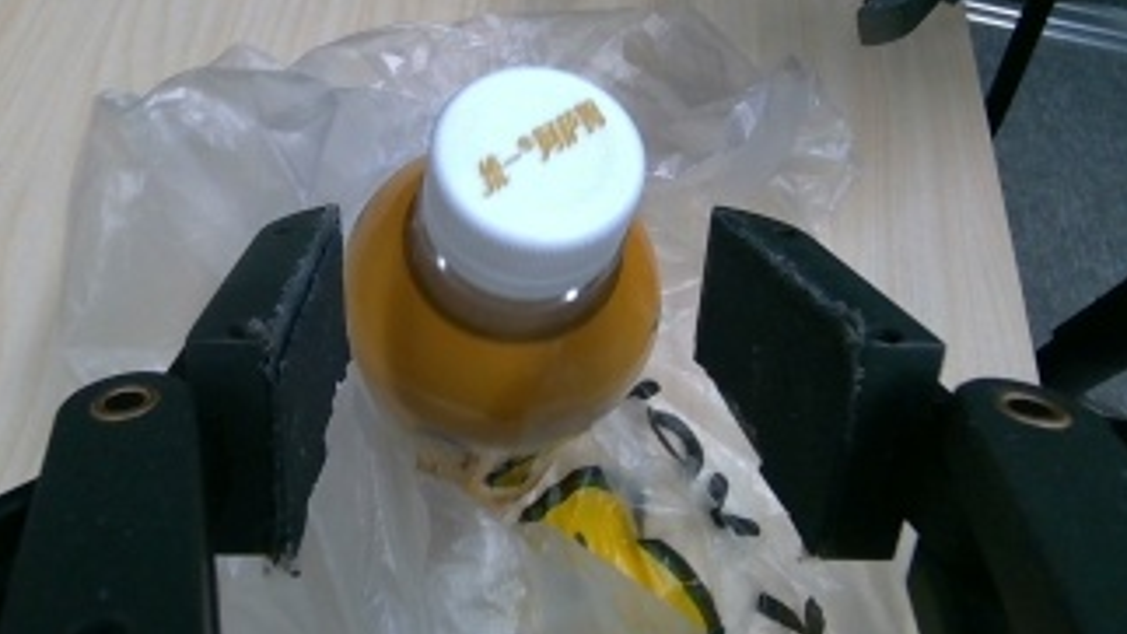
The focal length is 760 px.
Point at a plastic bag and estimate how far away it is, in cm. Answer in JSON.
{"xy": [253, 141], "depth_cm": 18.6}
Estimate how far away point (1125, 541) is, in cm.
5.1
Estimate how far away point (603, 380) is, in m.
0.127
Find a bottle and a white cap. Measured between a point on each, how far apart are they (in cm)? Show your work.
Bottle: at (502, 274), depth ≈ 10.4 cm
White cap: at (533, 187), depth ≈ 9.9 cm
Gap in the image plane ≈ 1.2 cm
Depth gap = 10.4 − 9.9 = 0.5 cm
Total distance = √(gap in the image plane² + depth gap²) = √(1.2² + 0.5²) = 1.3 cm
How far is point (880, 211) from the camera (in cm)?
29.8
